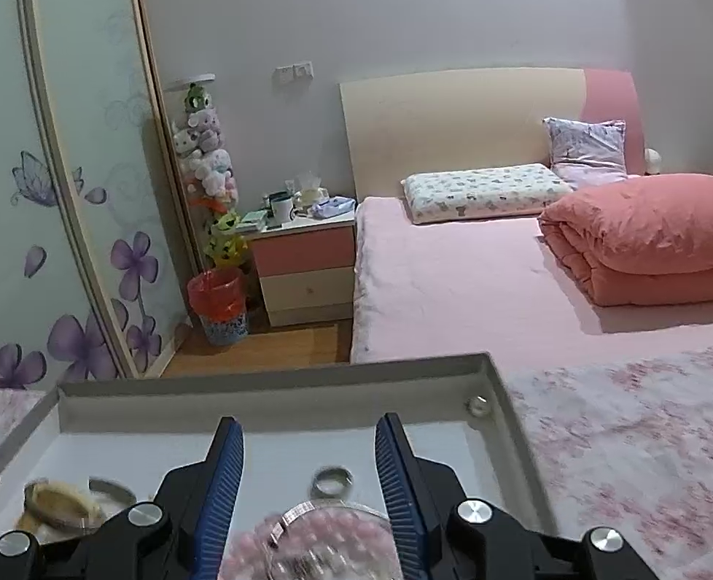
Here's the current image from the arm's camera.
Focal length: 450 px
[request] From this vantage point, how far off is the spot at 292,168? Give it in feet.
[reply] 6.8 feet.
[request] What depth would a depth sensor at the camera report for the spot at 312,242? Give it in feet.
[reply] 6.1 feet.
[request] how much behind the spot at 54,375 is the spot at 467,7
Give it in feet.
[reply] 2.0 feet.
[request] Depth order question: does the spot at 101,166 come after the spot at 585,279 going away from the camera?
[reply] Yes.
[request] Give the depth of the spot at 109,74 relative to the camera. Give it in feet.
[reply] 5.0 feet.
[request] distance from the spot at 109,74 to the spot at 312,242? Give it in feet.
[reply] 3.8 feet.
